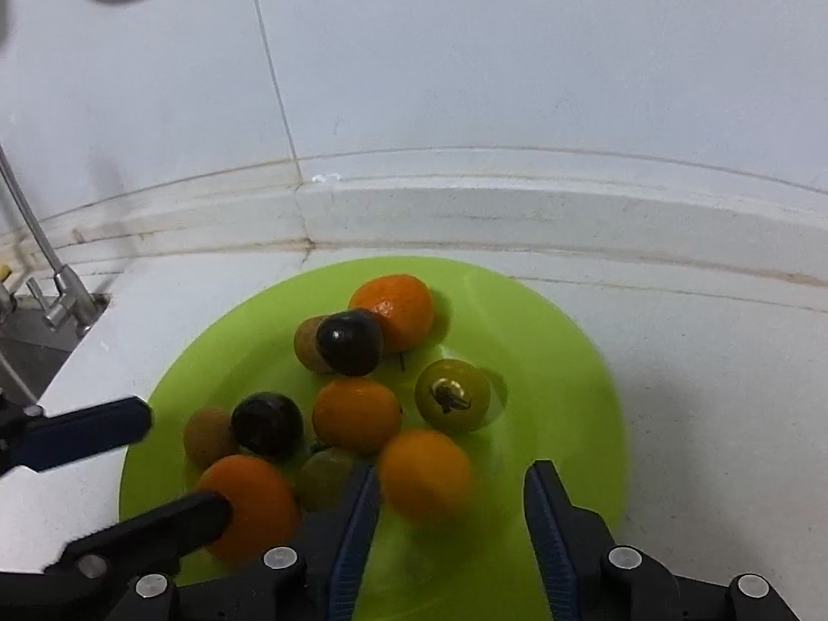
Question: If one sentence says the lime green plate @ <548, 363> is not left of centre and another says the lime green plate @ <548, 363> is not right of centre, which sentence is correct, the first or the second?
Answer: the first

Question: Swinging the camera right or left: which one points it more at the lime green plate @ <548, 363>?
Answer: right

